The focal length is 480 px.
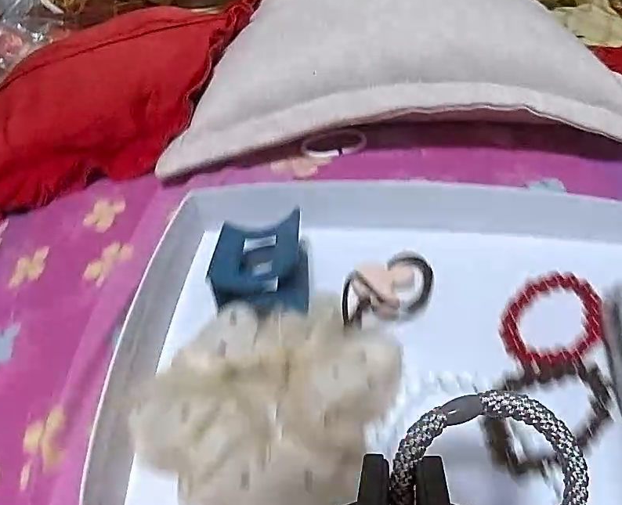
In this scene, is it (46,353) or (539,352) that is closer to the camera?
(539,352)

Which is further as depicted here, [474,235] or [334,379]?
[474,235]

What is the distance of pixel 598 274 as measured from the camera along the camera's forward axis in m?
0.266

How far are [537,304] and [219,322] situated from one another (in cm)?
17.4

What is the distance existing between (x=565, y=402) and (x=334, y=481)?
122mm

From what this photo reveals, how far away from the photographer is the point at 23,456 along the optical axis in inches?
8.63

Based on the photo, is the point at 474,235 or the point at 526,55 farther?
the point at 526,55

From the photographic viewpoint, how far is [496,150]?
37.4 cm

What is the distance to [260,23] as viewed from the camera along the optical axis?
0.398m

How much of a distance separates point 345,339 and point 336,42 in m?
0.248

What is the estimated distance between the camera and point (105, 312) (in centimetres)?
28.0

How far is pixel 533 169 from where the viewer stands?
1.157 feet

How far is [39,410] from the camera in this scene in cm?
24.0

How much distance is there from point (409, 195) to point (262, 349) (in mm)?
139

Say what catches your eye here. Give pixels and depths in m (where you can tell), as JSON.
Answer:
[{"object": "red bead bracelet", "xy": [550, 323]}, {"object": "cream scrunchie", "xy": [264, 409], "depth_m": 0.191}, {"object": "grey braided rope bracelet", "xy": [565, 464]}, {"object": "black hair tie", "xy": [389, 288]}, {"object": "dark bead bracelet", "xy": [599, 398]}, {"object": "white tray", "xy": [146, 347], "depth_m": 0.245}]

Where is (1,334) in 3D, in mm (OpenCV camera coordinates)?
(-220, 43, 287)

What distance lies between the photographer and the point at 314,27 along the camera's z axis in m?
0.368

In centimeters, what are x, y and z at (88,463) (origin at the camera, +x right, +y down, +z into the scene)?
(-10.0, 8.3, 17.9)
